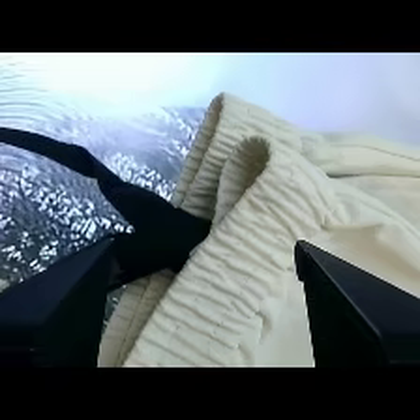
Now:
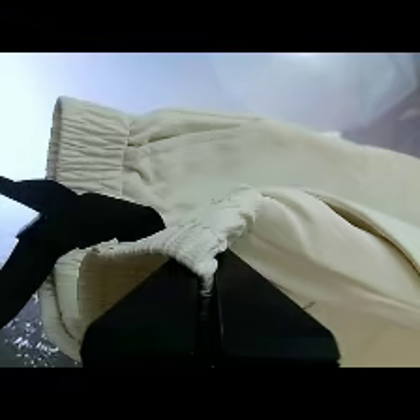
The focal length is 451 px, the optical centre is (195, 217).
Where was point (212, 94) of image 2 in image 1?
out of view
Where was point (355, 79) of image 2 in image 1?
out of view
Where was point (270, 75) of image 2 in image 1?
out of view
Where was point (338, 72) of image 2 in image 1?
out of view
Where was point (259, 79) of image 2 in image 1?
out of view
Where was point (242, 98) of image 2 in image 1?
out of view
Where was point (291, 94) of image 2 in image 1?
out of view
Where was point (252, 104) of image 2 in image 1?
out of view
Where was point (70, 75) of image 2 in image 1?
out of view
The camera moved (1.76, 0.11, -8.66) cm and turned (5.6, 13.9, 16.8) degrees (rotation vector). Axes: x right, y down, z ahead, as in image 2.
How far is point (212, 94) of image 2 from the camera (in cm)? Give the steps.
Match in image 1: out of view, so can't triangulate
Estimated depth ≈ 41.7 cm
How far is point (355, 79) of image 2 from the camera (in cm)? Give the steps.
Match in image 1: out of view, so can't triangulate
Estimated depth ≈ 52.1 cm
